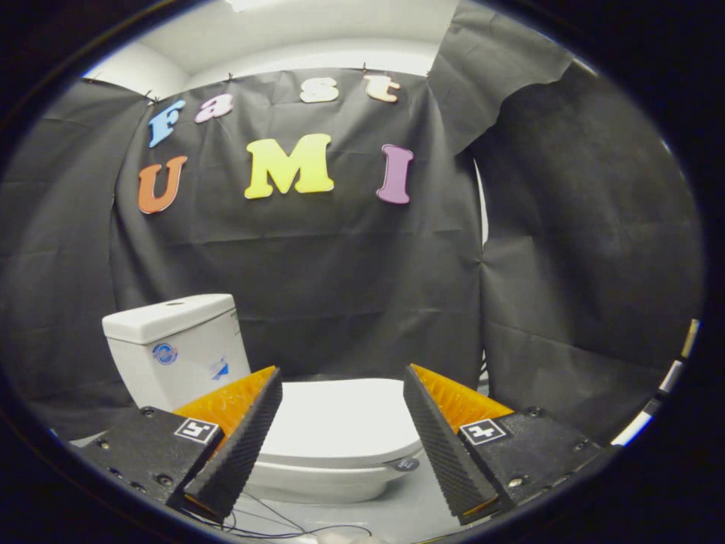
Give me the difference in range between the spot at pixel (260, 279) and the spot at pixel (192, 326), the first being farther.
23.9 in
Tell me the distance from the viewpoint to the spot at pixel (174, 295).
34.3 in
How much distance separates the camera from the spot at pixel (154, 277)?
31.8 in
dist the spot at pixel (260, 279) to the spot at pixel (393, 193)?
28.1 in
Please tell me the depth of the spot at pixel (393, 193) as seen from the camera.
39.4 in
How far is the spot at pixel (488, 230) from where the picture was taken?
39.2 in
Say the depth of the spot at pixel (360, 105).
35.8 in
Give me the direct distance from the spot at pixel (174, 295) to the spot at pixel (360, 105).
53.5 in
